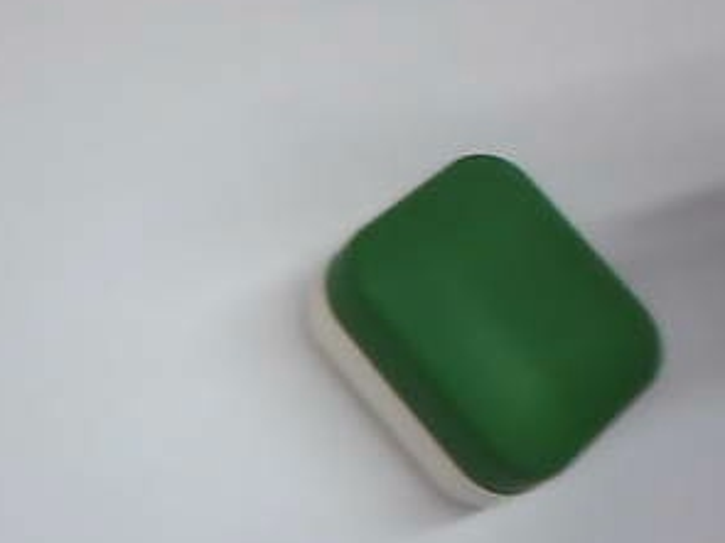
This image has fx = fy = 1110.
Give the depth of point (215, 428) relative to the camera. Report lengths in centimetres. A rough figure will do.
36cm
Estimate how far from the lens point (642, 28) is. Report lengths in centimetres. A rough figure will do.
52cm
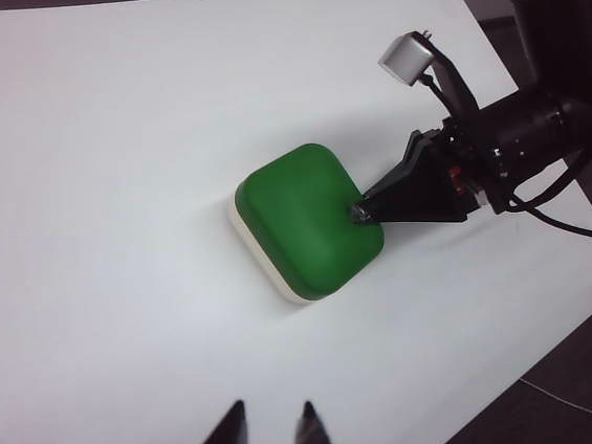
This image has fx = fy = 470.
Give the depth of point (311, 92) relative to the camera. Report lengths in centimetres. A rough figure will do.
45cm
Estimate how far from the lens point (42, 328) is. Report lengths in centimetres. A rough figure will do.
30cm
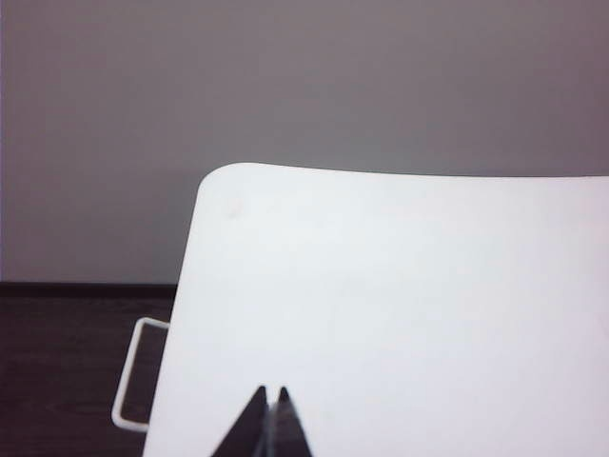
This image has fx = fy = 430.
Give the depth of point (202, 188) relative to the camera. Report lengths in centimetres. A rough figure will do.
45cm
Estimate how far from the lens point (162, 42) is. Report lengths in centimetres. A rough figure will do.
69cm
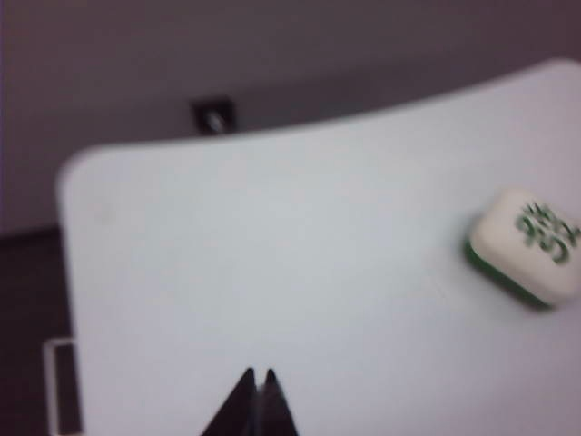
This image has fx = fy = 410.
Give the depth of point (451, 248) relative to the camera. Report lengths in centimetres. A rough figure will do.
42cm
Estimate how far from the lens point (308, 183) is. Report lengths in centimetres. A rough figure will do.
44cm
